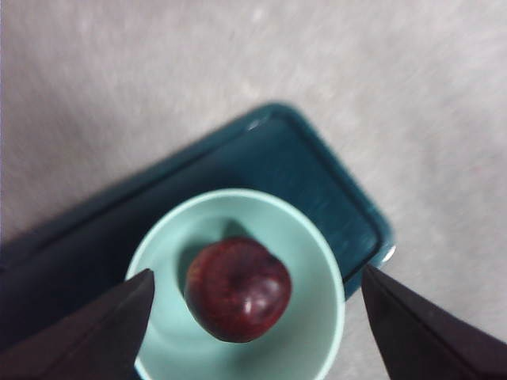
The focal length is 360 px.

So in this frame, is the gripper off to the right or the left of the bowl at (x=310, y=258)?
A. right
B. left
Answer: B
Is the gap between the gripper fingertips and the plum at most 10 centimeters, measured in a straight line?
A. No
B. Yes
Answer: B
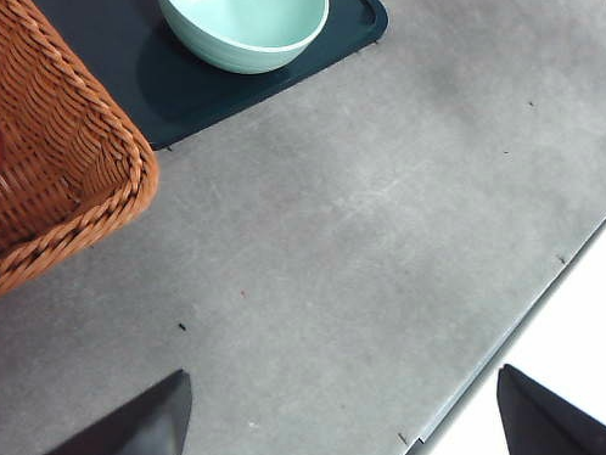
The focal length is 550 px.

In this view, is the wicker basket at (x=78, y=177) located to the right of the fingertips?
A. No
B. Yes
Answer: A
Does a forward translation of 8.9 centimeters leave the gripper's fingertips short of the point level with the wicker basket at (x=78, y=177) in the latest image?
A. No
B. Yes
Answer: B
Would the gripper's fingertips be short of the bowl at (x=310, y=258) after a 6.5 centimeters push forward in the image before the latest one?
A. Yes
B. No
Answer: A
